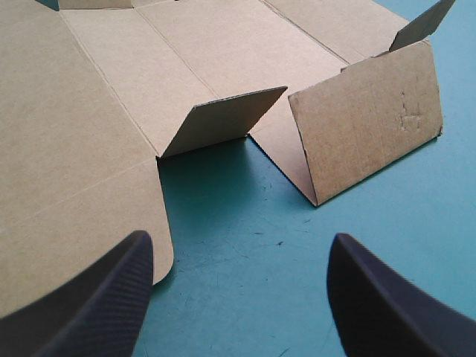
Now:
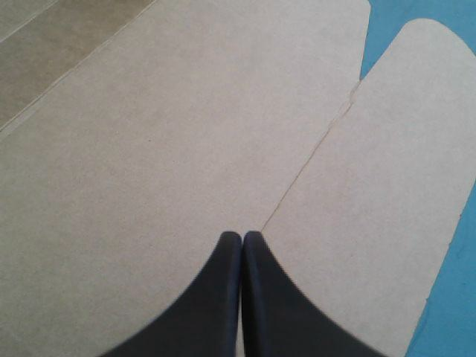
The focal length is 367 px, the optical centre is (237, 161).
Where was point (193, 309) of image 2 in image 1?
on the gripper
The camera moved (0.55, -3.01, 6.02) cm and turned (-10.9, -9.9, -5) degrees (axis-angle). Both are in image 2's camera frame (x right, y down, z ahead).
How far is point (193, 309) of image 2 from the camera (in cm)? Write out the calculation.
Match in image 1: it moves with the camera, so can't triangulate
Depth ~ 7.5 cm
